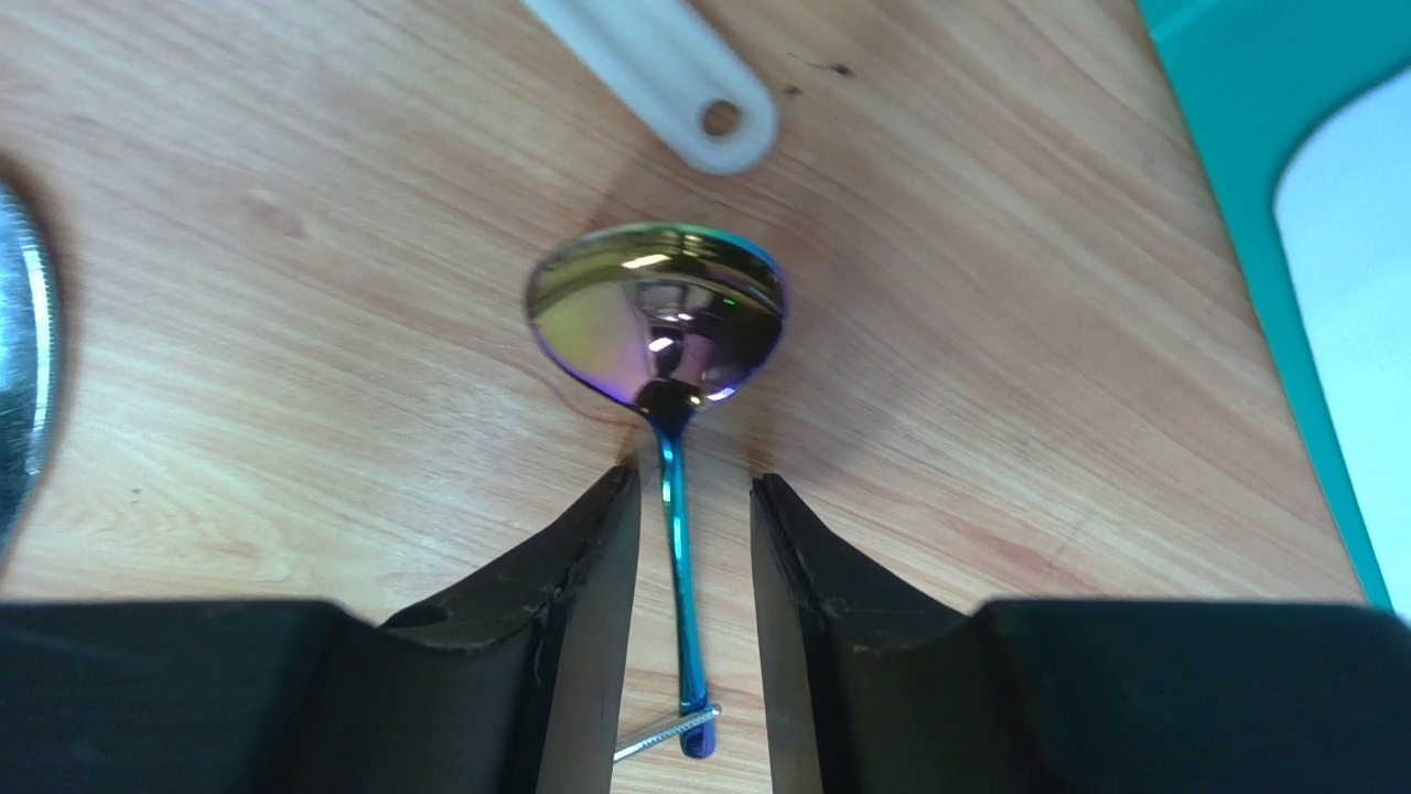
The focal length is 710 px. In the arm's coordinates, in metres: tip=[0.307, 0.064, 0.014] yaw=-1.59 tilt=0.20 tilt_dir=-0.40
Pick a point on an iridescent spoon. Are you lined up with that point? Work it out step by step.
Iridescent spoon: pixel (658, 314)
Going straight down, the gripper lands at: (693, 476)
Offset right in the picture ≈ -0.006 m
Offset up in the picture ≈ 0.048 m
Picture right, in the arm's axes = (cos(yaw), sin(yaw)) = (cos(-1.59), sin(-1.59)) = (-0.019, -1.000)
Picture up, in the arm's axes = (-sin(yaw), cos(yaw)) = (1.000, -0.019)
Move = offset right × picture right + offset up × picture up = -0.006 × (-0.019, -1.000) + 0.048 × (1.000, -0.019) = (0.048, 0.005) m
New position = tip + move = (0.307, 0.064) + (0.048, 0.005) = (0.355, 0.069) m
Length of the move = √(0.048² + 0.005²) = 0.048 m
Lined up (within 0.02 m)? 0.048 ≥ 0.02, so no
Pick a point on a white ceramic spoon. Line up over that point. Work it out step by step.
White ceramic spoon: pixel (655, 66)
Going straight down, the gripper lands at: (693, 476)
Offset right in the picture ≈ -0.005 m
Offset up in the picture ≈ 0.083 m
Picture right, in the arm's axes = (cos(yaw), sin(yaw)) = (cos(-1.59), sin(-1.59)) = (-0.019, -1.000)
Picture up, in the arm's axes = (-sin(yaw), cos(yaw)) = (1.000, -0.019)
Move = offset right × picture right + offset up × picture up = -0.005 × (-0.019, -1.000) + 0.083 × (1.000, -0.019) = (0.083, 0.003) m
New position = tip + move = (0.307, 0.064) + (0.083, 0.003) = (0.390, 0.067) m
Length of the move = √(0.083² + 0.003²) = 0.083 m
Lined up before the move (within 0.02 m)? 0.083 ≥ 0.02, so no
